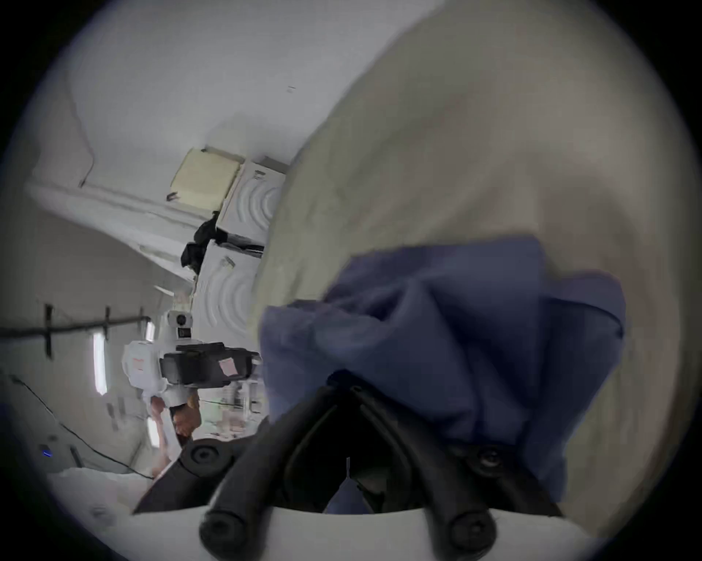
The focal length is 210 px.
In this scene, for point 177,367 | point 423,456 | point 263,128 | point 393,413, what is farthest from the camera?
point 263,128

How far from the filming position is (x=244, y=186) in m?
1.182

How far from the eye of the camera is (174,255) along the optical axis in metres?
1.860

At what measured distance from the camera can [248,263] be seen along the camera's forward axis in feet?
3.782

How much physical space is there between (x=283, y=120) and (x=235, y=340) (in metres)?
1.353

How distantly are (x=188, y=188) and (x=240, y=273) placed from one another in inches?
31.70

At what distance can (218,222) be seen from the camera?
1.084m

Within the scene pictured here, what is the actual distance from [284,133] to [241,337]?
1.306 metres

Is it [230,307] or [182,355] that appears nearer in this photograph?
[182,355]

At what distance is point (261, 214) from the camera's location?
47.99 inches

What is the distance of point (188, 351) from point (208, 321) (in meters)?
1.017

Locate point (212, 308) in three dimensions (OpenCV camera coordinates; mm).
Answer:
(-794, 158, 1021)

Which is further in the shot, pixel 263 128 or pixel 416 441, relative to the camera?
pixel 263 128

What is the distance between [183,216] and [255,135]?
125.3 cm

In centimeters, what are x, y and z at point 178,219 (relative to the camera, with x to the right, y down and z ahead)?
(-177.7, -63.7, 160.2)

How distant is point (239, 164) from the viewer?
1.284 metres

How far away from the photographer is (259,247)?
127.5cm

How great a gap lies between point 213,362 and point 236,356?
3.2 centimetres

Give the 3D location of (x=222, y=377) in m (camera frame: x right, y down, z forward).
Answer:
(-0.157, 0.119, 0.206)

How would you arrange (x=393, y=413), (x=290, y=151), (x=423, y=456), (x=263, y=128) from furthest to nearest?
(x=290, y=151) → (x=263, y=128) → (x=393, y=413) → (x=423, y=456)

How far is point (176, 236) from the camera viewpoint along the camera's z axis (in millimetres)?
1593

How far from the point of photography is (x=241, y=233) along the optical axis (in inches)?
45.19
